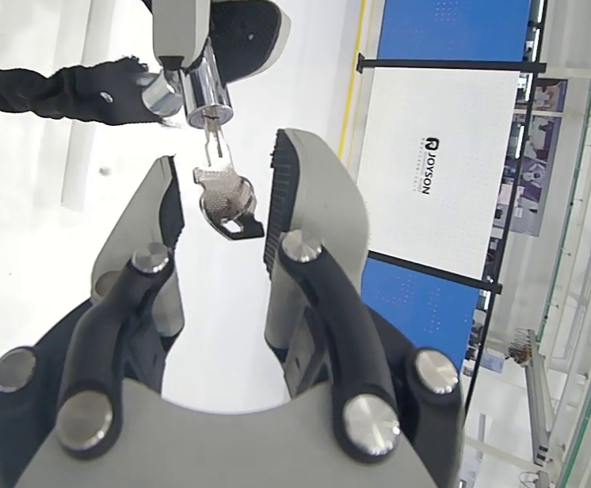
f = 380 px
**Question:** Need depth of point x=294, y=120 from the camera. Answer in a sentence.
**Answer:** The distance between the lens and point x=294, y=120 is 2099mm.

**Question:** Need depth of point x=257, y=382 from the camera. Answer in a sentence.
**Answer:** The distance between the lens and point x=257, y=382 is 2489mm.

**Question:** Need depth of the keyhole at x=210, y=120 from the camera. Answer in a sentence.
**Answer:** The distance between the lens and the keyhole at x=210, y=120 is 139mm.

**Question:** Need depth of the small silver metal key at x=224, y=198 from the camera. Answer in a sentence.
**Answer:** The distance between the lens and the small silver metal key at x=224, y=198 is 136mm.

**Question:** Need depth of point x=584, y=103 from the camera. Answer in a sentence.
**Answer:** The distance between the lens and point x=584, y=103 is 3974mm.

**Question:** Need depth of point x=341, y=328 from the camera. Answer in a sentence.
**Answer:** The distance between the lens and point x=341, y=328 is 77mm.

